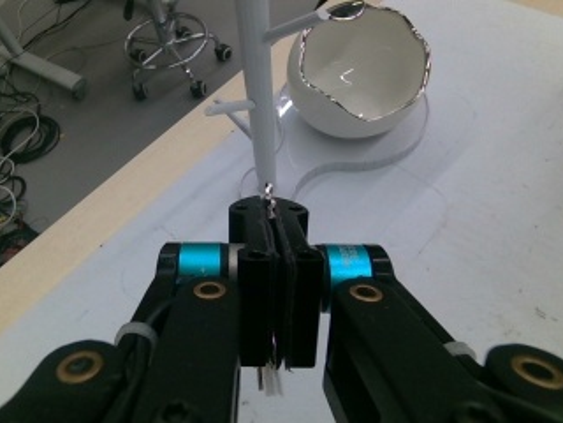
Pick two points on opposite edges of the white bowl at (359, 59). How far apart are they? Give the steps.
True span ≈ 13.7 cm
Edge pixels: (292, 102), (428, 48)
Span in pixels = √((428 - 292)² + (102 - 48)²) = 146 px
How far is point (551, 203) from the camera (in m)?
0.360
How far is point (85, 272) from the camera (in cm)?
38.8
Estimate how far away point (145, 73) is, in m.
1.519
